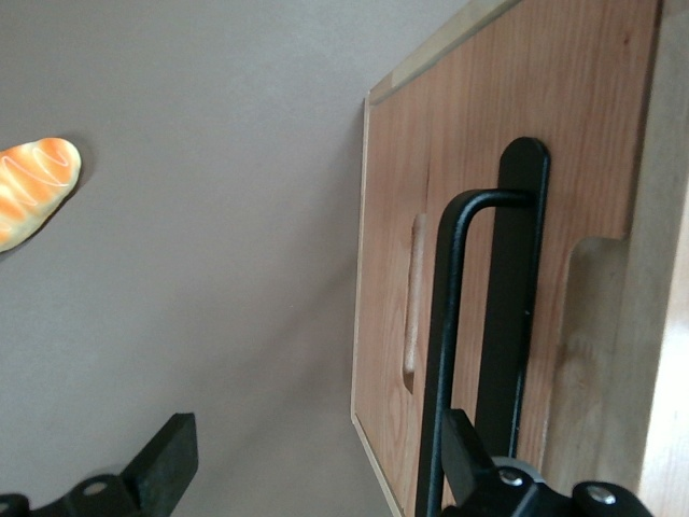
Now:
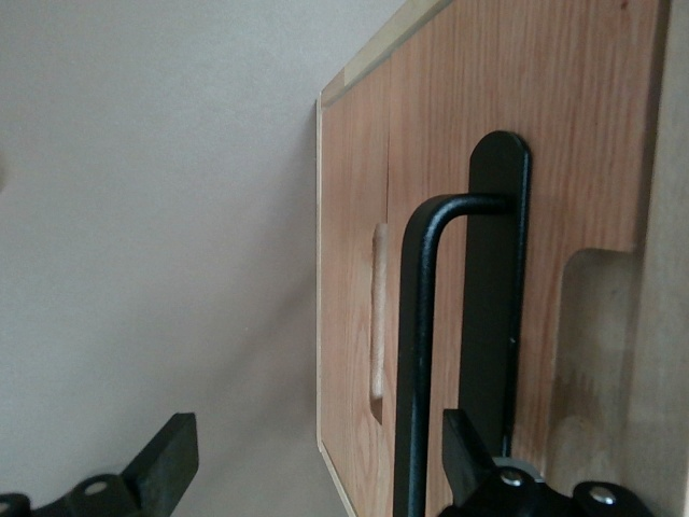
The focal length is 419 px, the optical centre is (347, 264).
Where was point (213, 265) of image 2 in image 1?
[265, 247]
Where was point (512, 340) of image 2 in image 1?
[527, 313]
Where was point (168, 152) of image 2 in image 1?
[230, 144]
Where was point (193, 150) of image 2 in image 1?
[252, 142]
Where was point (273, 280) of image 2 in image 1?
[318, 263]
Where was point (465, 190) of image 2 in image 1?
[495, 185]
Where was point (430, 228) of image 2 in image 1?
[461, 216]
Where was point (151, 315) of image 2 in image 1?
[209, 289]
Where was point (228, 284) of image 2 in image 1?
[278, 265]
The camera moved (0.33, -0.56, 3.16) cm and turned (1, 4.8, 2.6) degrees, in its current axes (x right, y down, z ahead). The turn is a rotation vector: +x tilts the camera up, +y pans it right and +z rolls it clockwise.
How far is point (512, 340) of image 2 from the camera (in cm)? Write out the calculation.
Same point in image 1: (527, 313)
Lens distortion: small
Corrected for the turn = (527, 313) rotated by (-1, -4.8, -2.6) degrees = (489, 312)
Parallax in y = 312 - 340 = -28 px
Pixels from centre = 312 - 264 = 48 px
Depth = (focal length · move down - pixels from centre · move ahead) / parallax = (419 · (-0.56) - 48 · 3.16) / (-28) = (-234.64 - 151.68) / (-28) = -386.32 / (-28) = 13.8 cm
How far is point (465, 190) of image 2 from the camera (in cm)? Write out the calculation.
Same point in image 1: (495, 185)
Lens distortion: small
Corrected for the turn = (495, 185) rotated by (-1, -4.8, -2.6) degrees = (453, 189)
Parallax in x = 453 - 465 = -12 px
Pixels from centre = 453 - 347 = 106 px
Depth = (focal length · move right - pixels from centre · move ahead) / parallax = (419 · 0.33 - 106 · 3.16) / (-12) = (138.27 - 334.96) / (-12) = -196.69 / (-12) = 16.4 cm
